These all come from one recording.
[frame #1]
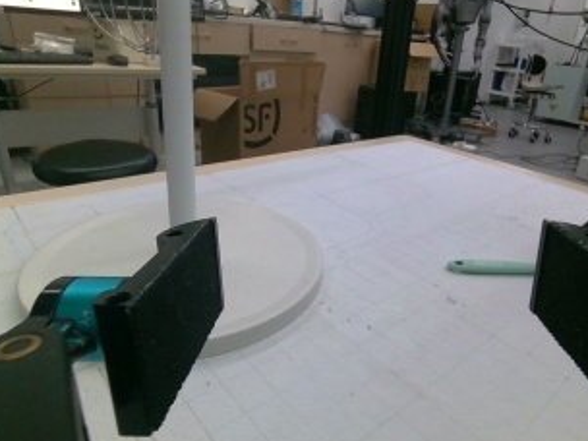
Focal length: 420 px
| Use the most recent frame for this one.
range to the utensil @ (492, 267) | 331 millimeters |
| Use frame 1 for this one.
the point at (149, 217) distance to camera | 372 millimeters |
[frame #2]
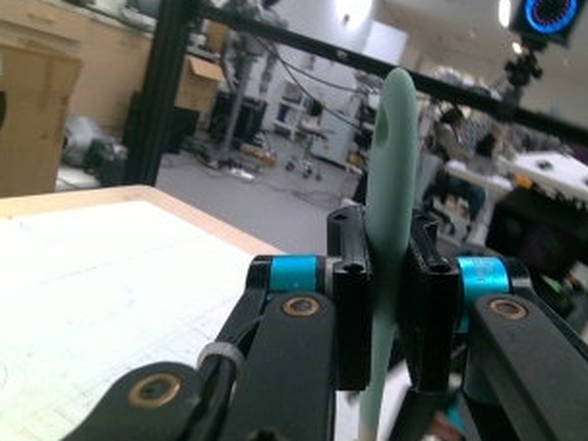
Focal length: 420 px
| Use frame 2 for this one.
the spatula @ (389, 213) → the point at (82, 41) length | 3147 millimeters |
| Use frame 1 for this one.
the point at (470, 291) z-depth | 306 millimeters |
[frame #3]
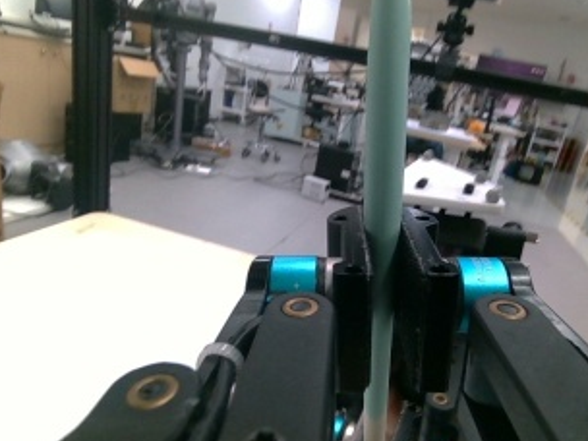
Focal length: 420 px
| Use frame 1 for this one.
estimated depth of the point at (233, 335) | 241 millimeters |
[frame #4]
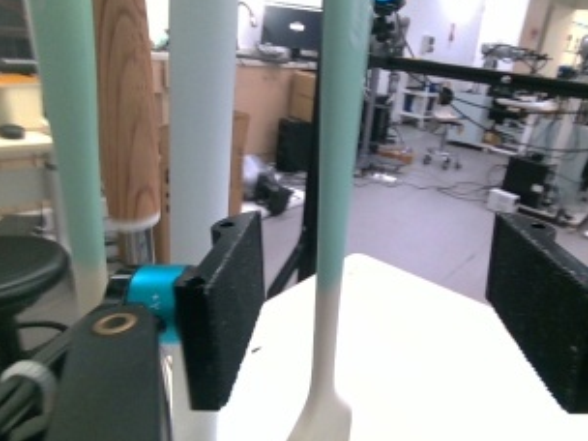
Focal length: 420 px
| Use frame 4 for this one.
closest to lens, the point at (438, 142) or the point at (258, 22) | The point at (258, 22) |
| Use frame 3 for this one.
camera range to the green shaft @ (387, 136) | 85 millimeters |
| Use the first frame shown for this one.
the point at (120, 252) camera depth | 320 millimeters |
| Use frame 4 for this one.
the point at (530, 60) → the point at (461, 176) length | 2110 millimeters |
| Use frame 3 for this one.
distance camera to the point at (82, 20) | 1225 millimeters |
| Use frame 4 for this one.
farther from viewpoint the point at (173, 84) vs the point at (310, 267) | The point at (310, 267) |
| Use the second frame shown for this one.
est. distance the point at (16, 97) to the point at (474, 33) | 5195 millimeters |
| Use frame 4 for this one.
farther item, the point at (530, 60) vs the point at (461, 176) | The point at (530, 60) |
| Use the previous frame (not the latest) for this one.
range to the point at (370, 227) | 92 millimeters |
